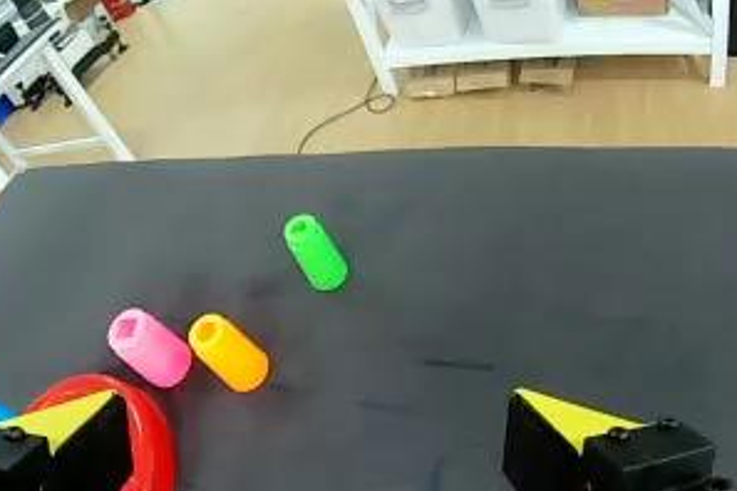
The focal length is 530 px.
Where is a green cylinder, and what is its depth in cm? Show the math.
Pixel: (318, 256)
Edges: (294, 216), (336, 286)
Apparent span = √((336 - 294)² + (286 - 216)²) = 82 px
True span ≈ 5.7 cm
Distance = focal length × true span / apparent span = 530 × 5.7 / 82 = 36.8 cm
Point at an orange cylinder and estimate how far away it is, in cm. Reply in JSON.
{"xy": [219, 343], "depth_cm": 30.4}
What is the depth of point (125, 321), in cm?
34.2
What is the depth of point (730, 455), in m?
0.19
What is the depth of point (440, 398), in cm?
28.0
